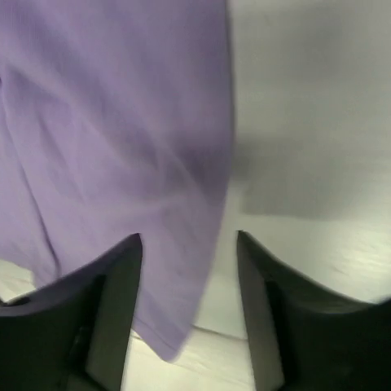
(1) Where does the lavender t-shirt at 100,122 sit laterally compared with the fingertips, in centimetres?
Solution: left by 4.0 cm
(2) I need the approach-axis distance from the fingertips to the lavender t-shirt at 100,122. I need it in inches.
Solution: 1.6 in
